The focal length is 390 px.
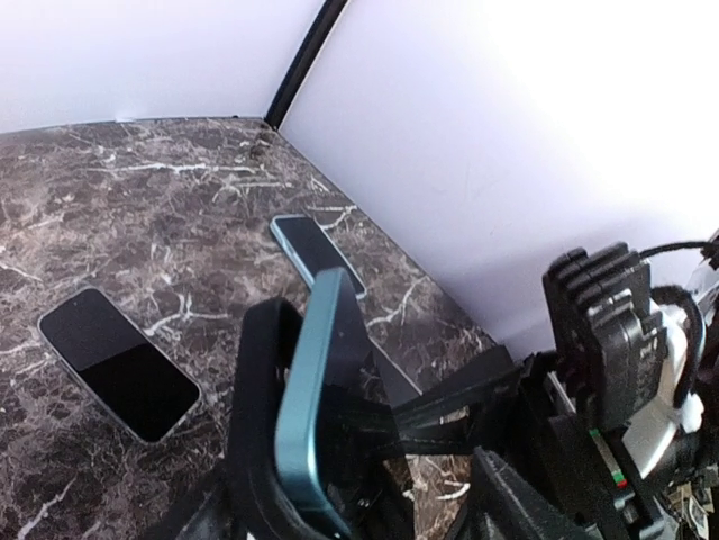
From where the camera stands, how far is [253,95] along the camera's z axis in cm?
72.6

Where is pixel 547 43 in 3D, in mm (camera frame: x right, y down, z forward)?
(313, -362, 484)

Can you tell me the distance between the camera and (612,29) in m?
0.41

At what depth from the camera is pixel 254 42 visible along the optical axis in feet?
2.04

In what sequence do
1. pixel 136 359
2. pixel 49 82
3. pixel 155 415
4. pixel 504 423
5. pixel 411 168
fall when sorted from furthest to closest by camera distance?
pixel 411 168 > pixel 49 82 > pixel 136 359 > pixel 155 415 > pixel 504 423

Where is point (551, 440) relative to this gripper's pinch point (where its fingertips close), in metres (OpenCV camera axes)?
(0.076, 0.012, 0.035)

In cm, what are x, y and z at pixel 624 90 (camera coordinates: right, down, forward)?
(41.4, -27.3, 43.7)

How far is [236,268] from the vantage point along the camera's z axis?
0.43m

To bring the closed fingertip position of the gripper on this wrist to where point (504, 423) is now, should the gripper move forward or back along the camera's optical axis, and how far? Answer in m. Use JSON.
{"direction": "forward", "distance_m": 0.080}

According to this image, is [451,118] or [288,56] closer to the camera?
[451,118]

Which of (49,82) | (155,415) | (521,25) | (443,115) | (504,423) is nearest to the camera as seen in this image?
(504,423)

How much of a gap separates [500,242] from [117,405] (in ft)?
1.95

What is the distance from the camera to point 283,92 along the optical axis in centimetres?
77.1

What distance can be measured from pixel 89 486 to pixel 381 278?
0.45 metres

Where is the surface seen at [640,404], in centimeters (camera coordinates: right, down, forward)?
(8.5, 3.9, 8.6)

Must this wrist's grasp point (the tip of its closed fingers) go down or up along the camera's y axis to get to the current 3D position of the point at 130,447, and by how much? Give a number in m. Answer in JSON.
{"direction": "down", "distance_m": 0.078}

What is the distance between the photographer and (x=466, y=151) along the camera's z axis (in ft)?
2.02

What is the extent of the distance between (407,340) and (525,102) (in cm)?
41.8

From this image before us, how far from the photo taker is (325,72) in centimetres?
73.1

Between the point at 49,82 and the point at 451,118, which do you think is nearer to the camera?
the point at 49,82

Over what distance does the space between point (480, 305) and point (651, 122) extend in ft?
1.42

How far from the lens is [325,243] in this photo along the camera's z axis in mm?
528

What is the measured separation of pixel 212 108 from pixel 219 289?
458 millimetres

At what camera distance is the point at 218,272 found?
410 millimetres

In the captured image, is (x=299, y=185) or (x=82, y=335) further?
(x=299, y=185)

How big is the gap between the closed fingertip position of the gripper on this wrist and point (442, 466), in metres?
0.33

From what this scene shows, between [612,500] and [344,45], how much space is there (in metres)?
0.81
